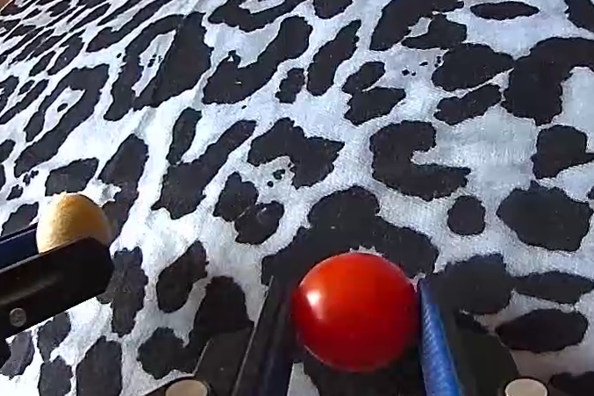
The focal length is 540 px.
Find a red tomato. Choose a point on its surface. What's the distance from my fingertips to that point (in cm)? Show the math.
Where the fingertips would meet: at (360, 301), depth ≈ 12.9 cm
Red tomato: at (353, 308), depth ≈ 10.9 cm
Ahead = object depth − fingertip depth = 10.9 − 12.9 = -2.0 cm
Right of the fingertips ≈ -0.2 cm
Down from the fingertips ≈ -0.4 cm
Total distance = √(ahead² + right² + down²) = √((-2.0)² + (-0.2)² + (-0.4)²) = 2.0 cm
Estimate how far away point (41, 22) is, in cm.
40.3
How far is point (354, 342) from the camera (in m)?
0.11
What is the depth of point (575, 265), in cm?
13.5
